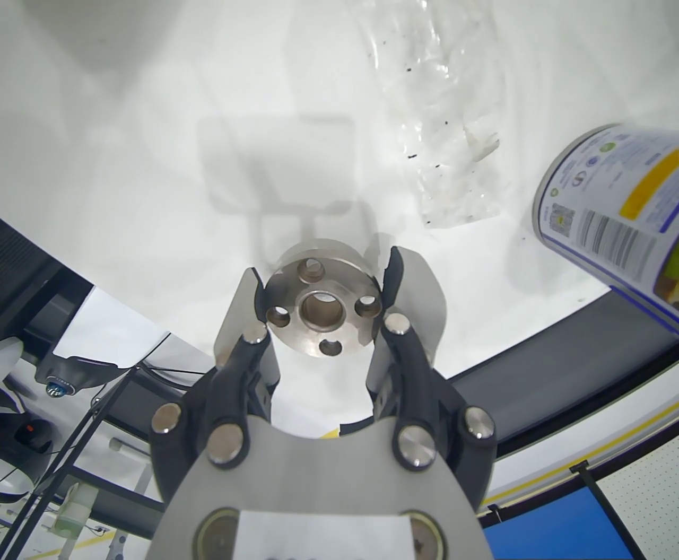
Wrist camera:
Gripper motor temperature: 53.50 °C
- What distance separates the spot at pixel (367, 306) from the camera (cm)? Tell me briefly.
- About 11.4 centimeters from the camera.
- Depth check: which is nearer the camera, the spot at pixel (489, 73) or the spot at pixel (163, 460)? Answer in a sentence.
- I'd say the spot at pixel (163, 460).
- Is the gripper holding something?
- Yes, it has a round metal part between its fingers.
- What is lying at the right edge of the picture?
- It is a can with a printed label.
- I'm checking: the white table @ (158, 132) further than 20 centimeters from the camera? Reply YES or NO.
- NO.
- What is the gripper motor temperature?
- 53.50 °C
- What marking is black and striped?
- A barcode
